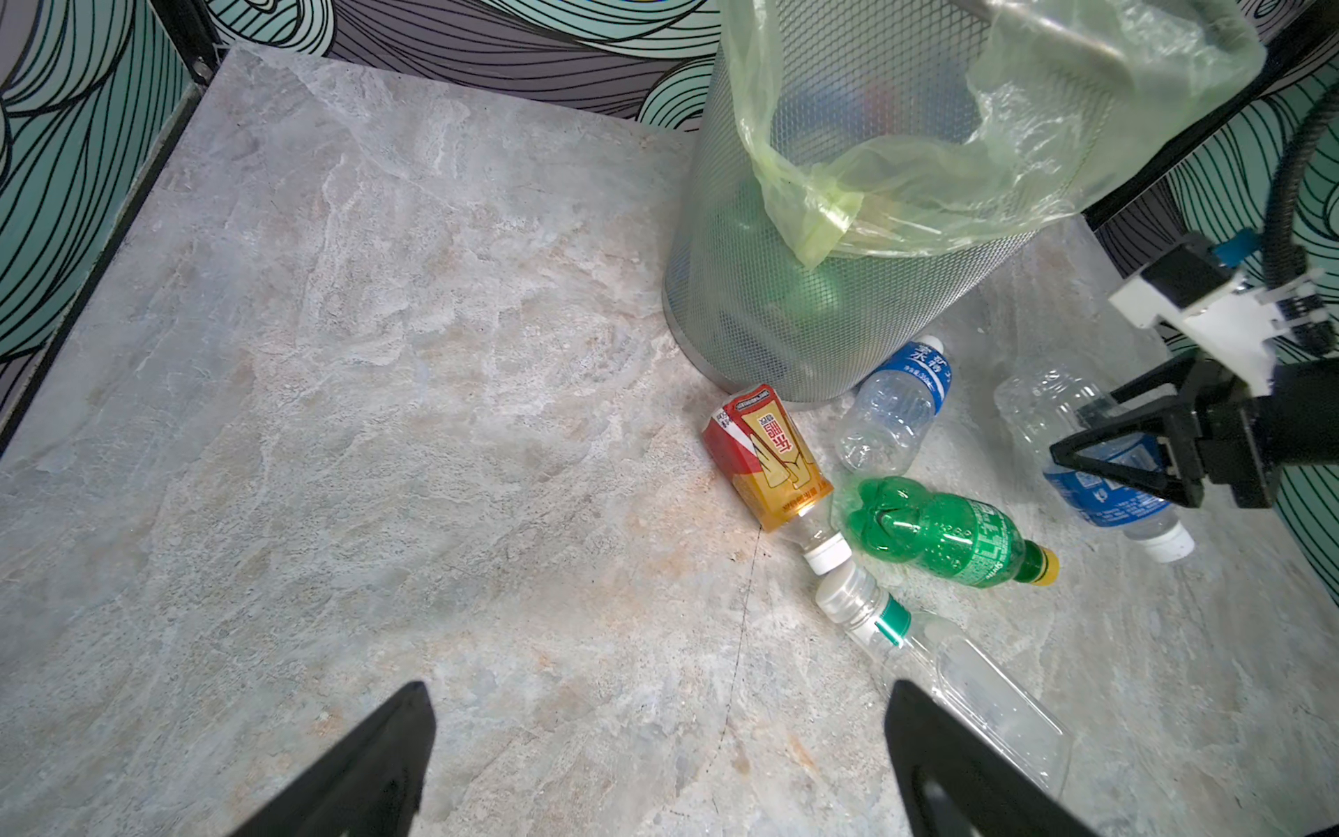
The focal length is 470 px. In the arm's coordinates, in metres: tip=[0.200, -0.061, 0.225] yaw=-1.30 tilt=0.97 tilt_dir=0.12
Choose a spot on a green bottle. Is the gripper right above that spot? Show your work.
Green bottle: pixel (941, 533)
Going straight down, the gripper lands at: (573, 702)
Error right in the image ~ 0.251 m
Error up in the image ~ 0.098 m
Image right, in the arm's axes = (cos(yaw), sin(yaw)) = (cos(-1.30), sin(-1.30)) = (0.267, -0.964)
Image up, in the arm's axes = (-sin(yaw), cos(yaw)) = (0.964, 0.267)
Move = error right * image right + error up * image up = 0.251 * (0.267, -0.964) + 0.098 * (0.964, 0.267) = (0.161, -0.216) m
Target = tip + move = (0.200, -0.061) + (0.161, -0.216) = (0.361, -0.277) m
Distance to move = sqrt(0.161**2 + (-0.216)**2) = 0.269 m
Lined up (within 0.02 m)? 0.269 >= 0.02, so no
